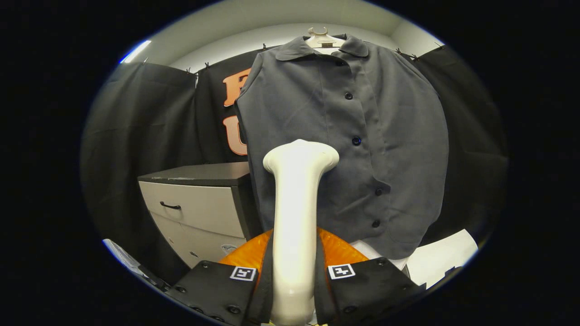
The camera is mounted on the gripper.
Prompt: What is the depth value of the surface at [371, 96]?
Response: Roughly 21.1 cm

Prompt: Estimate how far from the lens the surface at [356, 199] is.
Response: Roughly 22.8 cm

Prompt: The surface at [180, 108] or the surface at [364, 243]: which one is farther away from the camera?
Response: The surface at [180, 108]

